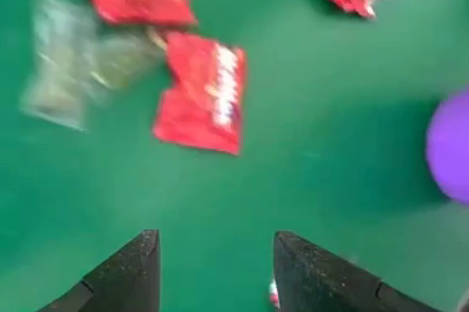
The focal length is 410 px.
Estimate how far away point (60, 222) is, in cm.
26.4
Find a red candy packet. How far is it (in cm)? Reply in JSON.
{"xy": [198, 119], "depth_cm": 29.2}
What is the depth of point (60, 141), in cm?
26.4
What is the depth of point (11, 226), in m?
0.253
